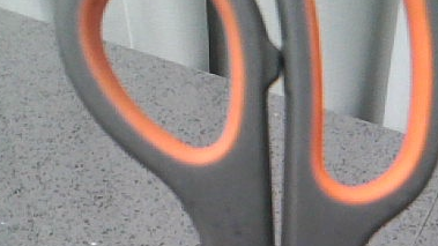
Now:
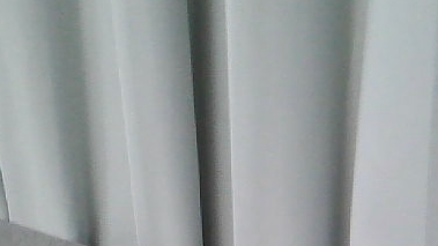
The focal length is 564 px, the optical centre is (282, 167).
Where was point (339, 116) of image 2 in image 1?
out of view
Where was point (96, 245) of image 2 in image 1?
hidden
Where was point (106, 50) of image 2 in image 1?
out of view
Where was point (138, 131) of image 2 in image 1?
out of view
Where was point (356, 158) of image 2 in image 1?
out of view
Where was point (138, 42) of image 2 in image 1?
out of view
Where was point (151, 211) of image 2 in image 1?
out of view
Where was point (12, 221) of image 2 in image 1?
out of view
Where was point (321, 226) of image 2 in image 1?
out of view
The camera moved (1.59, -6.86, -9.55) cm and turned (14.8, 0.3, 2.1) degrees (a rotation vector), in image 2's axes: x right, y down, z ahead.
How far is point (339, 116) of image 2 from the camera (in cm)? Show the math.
Same point in image 1: out of view, so can't triangulate
Depth ≈ 47.5 cm
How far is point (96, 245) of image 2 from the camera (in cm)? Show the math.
Same point in image 1: hidden, so can't triangulate
Depth ≈ 66.3 cm
